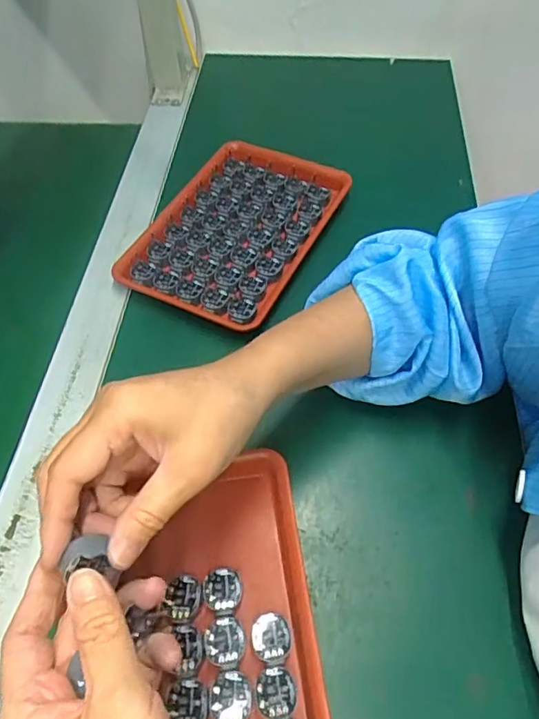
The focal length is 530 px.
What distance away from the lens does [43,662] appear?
0.230 meters

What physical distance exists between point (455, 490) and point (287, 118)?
2.346 ft

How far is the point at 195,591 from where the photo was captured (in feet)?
1.138

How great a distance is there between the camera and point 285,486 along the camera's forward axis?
1.238 feet

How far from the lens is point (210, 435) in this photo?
26.8 cm

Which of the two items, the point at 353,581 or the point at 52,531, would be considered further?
the point at 353,581

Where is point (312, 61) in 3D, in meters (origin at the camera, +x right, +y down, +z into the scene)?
(0.061, -0.423, 0.749)

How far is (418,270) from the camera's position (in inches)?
14.11

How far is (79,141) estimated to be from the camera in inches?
30.01

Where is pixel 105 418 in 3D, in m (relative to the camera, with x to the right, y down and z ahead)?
(-0.079, 0.028, 0.254)

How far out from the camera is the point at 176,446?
0.264 metres

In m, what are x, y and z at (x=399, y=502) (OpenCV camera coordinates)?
(0.096, 0.106, 0.390)

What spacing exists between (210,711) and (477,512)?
0.221 m

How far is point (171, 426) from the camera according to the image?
0.262 metres

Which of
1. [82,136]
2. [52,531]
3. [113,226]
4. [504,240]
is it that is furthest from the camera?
[82,136]

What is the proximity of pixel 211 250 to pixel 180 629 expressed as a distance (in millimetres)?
337

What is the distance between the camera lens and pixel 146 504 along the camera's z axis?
0.262 m

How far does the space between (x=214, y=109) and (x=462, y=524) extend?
74.8 cm

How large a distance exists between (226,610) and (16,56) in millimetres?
861

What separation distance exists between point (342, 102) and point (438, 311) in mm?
621

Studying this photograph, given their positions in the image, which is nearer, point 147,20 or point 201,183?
point 201,183

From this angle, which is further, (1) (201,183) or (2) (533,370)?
(1) (201,183)

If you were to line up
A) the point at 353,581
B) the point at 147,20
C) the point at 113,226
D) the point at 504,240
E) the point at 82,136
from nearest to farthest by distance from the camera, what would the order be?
the point at 504,240
the point at 353,581
the point at 113,226
the point at 147,20
the point at 82,136
